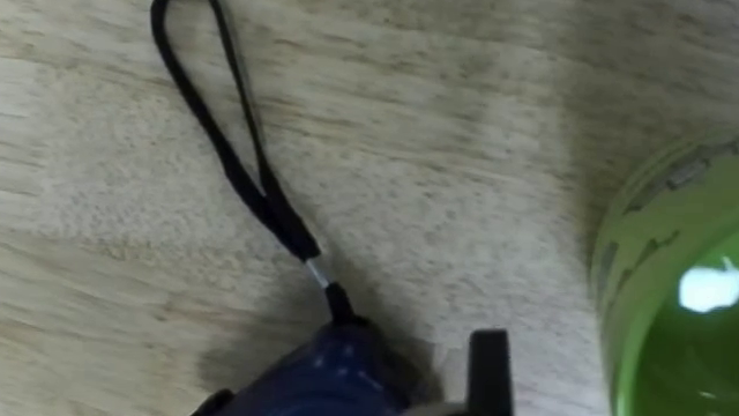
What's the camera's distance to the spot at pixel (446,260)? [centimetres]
24.6 centimetres
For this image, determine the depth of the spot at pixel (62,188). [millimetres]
265 millimetres
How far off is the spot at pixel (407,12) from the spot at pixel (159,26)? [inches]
2.7 inches
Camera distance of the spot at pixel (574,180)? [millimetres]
235 millimetres
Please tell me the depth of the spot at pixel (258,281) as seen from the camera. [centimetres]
25.9 centimetres
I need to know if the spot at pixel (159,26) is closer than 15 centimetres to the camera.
Nope
